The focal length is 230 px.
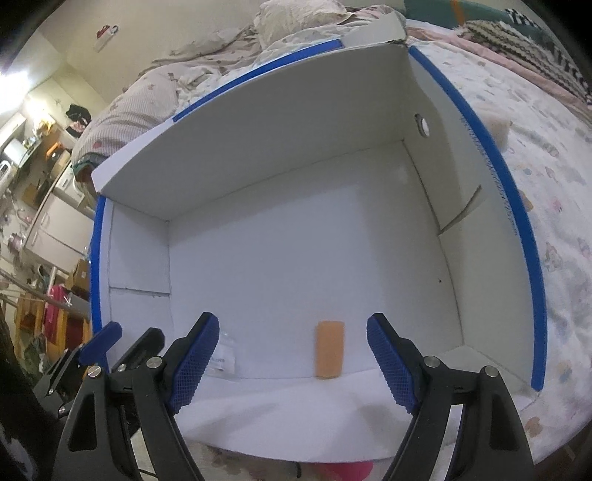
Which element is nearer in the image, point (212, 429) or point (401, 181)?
point (212, 429)

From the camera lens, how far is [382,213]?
0.651 ft

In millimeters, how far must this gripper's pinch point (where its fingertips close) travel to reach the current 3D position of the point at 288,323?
85

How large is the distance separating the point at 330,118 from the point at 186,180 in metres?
0.160

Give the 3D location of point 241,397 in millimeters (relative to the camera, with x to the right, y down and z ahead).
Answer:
(-45, 120, 165)

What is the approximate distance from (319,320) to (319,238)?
0.076 meters

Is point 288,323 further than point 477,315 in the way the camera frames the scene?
Yes

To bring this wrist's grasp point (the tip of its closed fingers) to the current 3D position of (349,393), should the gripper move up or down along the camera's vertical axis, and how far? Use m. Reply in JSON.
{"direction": "down", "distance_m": 0.066}

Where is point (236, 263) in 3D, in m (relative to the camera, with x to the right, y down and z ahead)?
(-0.062, 0.008, 0.242)

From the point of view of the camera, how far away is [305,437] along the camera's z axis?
98mm

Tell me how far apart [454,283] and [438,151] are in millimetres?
112

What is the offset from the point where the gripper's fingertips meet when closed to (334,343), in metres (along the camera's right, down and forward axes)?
(0.033, 0.038, 0.056)

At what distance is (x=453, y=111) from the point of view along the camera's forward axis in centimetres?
8.6

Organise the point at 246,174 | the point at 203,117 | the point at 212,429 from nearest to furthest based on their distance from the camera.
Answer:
1. the point at 212,429
2. the point at 203,117
3. the point at 246,174

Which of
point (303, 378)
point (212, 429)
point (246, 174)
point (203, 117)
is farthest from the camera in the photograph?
point (246, 174)

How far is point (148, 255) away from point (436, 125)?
1.081ft

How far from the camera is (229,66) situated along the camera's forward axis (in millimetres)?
790

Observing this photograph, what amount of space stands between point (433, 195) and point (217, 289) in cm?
24.3

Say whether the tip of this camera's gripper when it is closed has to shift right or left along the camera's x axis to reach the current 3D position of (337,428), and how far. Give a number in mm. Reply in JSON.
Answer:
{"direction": "right", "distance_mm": 23}

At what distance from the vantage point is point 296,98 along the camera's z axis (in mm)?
145

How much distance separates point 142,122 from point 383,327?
0.731 meters

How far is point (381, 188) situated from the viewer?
202mm

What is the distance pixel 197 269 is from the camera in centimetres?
26.1

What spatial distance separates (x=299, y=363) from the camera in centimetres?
19.8

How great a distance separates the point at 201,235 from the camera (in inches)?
10.55

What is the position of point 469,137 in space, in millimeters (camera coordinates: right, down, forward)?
(94, -64, 82)

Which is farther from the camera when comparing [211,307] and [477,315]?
[211,307]
